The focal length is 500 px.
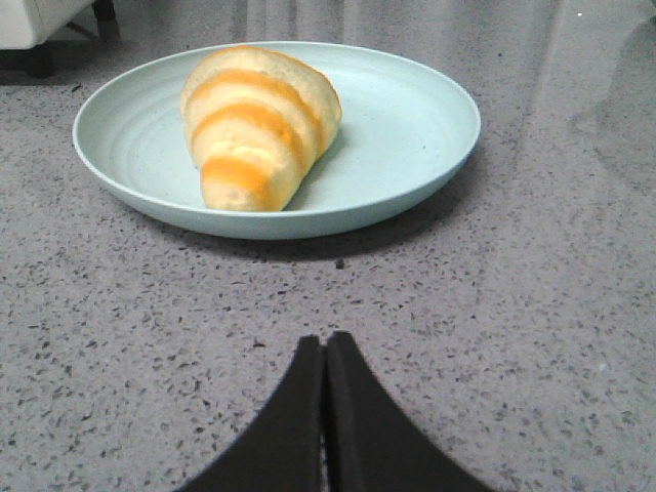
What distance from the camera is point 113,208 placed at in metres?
0.231

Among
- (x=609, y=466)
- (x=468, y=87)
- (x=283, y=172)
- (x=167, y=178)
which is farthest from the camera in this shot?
(x=468, y=87)

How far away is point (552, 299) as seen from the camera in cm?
18.9

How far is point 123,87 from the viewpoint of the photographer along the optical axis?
11.19 inches

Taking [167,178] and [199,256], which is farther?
[167,178]

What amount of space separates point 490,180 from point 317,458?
0.695 feet

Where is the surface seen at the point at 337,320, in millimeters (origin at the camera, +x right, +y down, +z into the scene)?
(2, 30, 179)

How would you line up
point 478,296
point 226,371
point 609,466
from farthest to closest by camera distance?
point 478,296, point 226,371, point 609,466

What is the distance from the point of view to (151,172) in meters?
0.252

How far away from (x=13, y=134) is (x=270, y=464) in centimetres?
29.2

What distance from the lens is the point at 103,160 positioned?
24.0cm

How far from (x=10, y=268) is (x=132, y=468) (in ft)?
0.353

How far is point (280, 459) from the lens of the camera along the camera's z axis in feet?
0.223

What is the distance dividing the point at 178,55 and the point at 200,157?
12.6 centimetres

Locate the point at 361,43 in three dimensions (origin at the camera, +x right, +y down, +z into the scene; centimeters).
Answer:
(2.5, -16.4, 43.0)

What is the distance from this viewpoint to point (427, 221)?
22.6 centimetres

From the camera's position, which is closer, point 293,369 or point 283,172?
point 293,369

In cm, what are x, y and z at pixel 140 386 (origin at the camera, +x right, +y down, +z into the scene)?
(-5.9, 4.7, 15.6)

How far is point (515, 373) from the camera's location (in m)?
0.162

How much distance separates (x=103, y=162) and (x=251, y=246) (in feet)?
0.287

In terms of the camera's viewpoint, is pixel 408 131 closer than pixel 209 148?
No

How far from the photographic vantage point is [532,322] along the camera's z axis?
0.180m

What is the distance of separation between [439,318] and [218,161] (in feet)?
0.357
